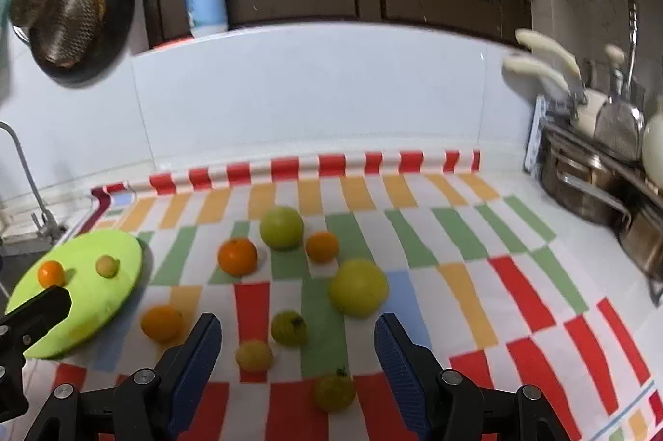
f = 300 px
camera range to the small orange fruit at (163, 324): 228 millimetres
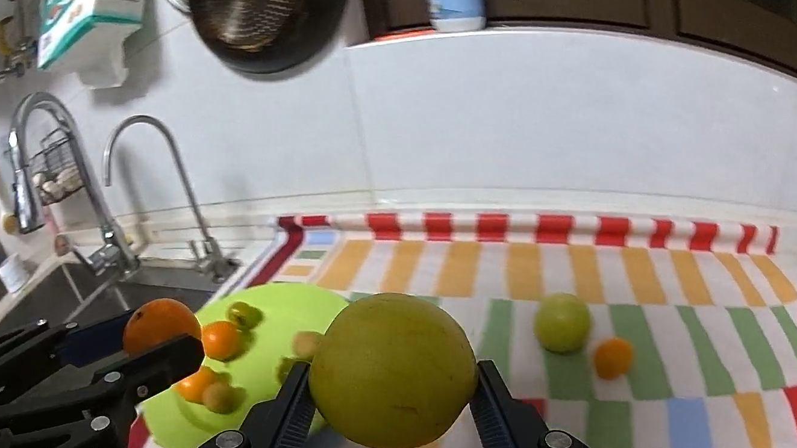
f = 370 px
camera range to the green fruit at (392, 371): 92 millimetres
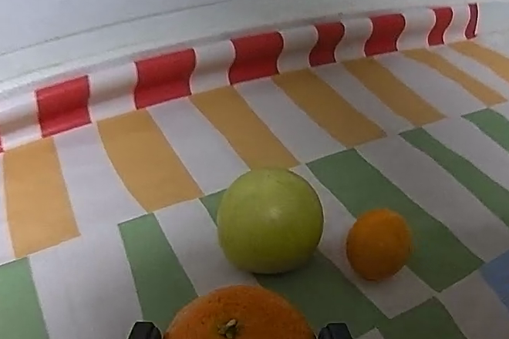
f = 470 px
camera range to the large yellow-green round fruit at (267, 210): 206 millimetres
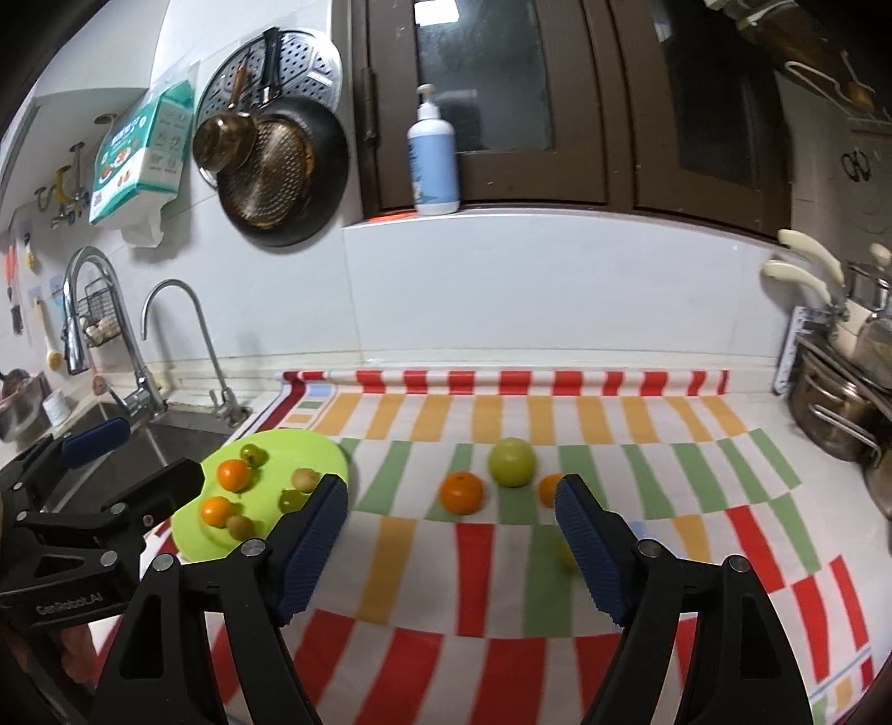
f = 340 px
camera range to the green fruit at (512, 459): 318 millimetres
